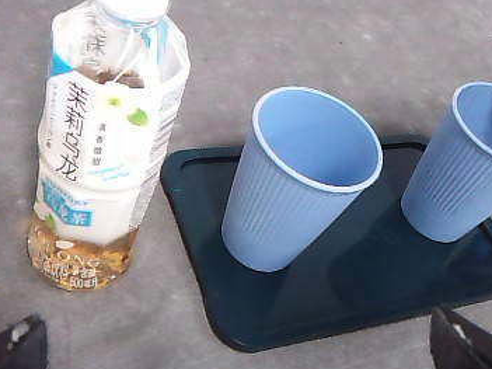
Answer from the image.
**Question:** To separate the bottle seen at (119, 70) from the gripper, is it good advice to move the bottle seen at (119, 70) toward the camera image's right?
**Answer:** no

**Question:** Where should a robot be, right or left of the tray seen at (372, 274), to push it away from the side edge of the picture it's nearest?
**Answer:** right

